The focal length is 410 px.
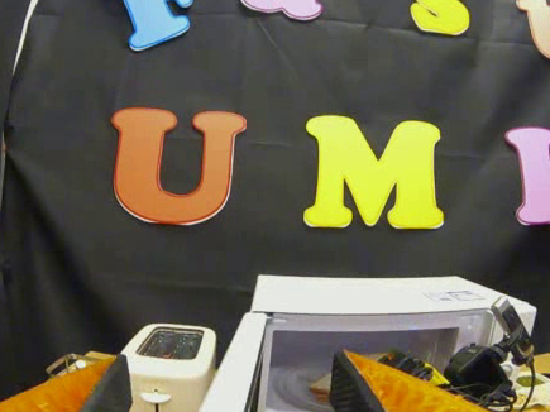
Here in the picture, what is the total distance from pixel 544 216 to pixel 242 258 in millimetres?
757

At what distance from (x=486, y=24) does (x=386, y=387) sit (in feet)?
3.898

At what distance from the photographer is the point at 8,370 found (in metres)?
0.752

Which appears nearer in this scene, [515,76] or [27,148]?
[27,148]

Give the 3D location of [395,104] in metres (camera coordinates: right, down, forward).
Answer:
(0.292, -0.272, 0.912)

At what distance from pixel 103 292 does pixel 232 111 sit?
54.7 cm

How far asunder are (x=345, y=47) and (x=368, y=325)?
29.81 inches

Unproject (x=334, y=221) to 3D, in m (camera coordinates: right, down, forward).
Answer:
(0.131, 0.040, 0.878)

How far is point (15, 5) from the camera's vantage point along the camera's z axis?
72.2cm

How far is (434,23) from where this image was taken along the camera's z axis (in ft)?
3.038

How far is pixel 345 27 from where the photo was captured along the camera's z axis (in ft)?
3.004

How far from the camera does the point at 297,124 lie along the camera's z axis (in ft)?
2.936

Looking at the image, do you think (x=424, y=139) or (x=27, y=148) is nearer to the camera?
(x=27, y=148)

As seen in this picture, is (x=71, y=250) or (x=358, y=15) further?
(x=358, y=15)

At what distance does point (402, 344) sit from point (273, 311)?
8.61 inches

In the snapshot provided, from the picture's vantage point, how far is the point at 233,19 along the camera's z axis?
894 millimetres

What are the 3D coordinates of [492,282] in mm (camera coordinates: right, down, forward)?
(522, 211, 856)

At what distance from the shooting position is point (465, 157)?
896 millimetres

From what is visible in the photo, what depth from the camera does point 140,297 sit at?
826mm

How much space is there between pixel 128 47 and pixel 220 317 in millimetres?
750

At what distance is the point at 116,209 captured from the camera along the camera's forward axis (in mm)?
833
